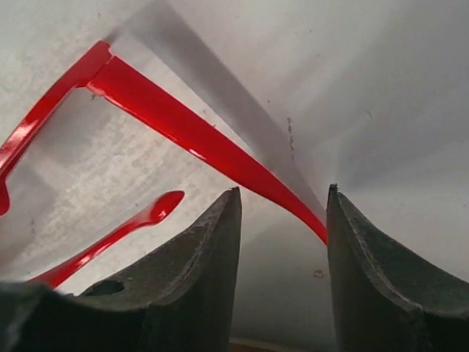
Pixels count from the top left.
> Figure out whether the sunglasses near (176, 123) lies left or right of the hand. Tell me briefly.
Left, I think.
